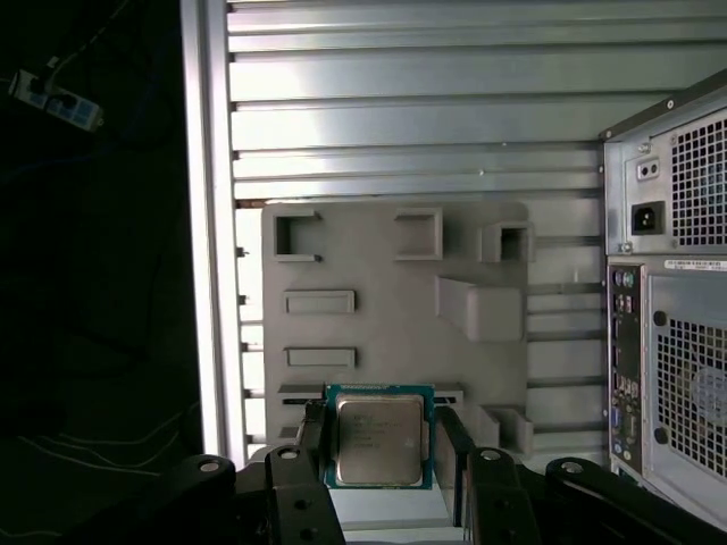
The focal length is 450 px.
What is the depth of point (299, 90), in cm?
36.7
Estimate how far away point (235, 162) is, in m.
0.370
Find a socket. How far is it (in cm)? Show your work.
Location: (84, 114)
Opposite edges: (51, 115), (63, 88)
Span in the image = √((63 - 51)² + (115 - 88)²) = 30 px
True span ≈ 7.8 cm
Distance from the camera = focal length · true span / span in the image = 450 · 7.8 / 30 = 117.0 cm
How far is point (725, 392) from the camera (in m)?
0.253
